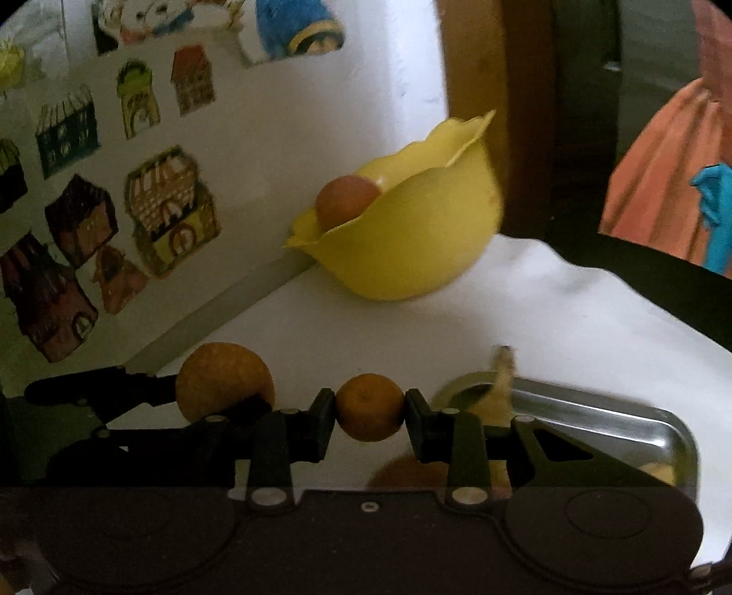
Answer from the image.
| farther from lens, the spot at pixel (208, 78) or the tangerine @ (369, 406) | spot at pixel (208, 78) |
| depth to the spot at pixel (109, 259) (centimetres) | 22 |
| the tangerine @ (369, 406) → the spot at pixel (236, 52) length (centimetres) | 31 |
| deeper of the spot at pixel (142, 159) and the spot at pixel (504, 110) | spot at pixel (504, 110) |
